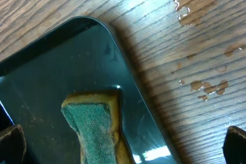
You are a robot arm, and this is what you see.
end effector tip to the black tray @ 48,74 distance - 15.2 cm
